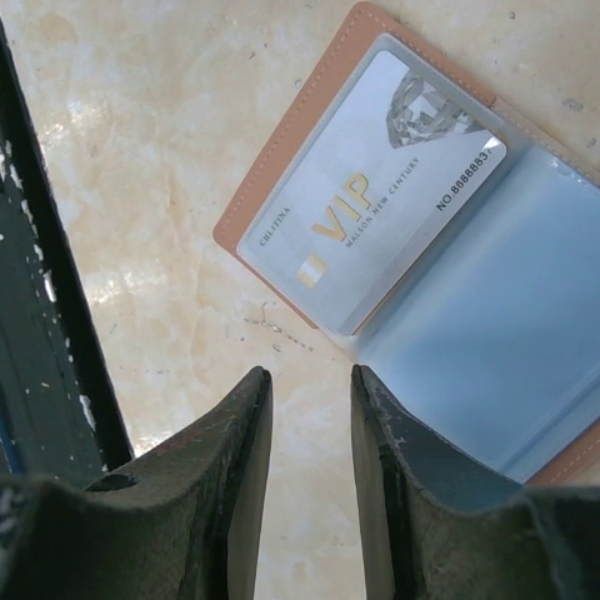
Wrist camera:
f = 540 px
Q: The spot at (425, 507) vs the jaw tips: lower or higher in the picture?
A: In the picture, the spot at (425, 507) appears lower than the jaw tips.
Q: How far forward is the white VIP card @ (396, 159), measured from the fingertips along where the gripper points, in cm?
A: About 7.3 cm along the axis.
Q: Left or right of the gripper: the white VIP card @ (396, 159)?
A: Looks like right.
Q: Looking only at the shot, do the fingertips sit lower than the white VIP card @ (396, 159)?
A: Yes.
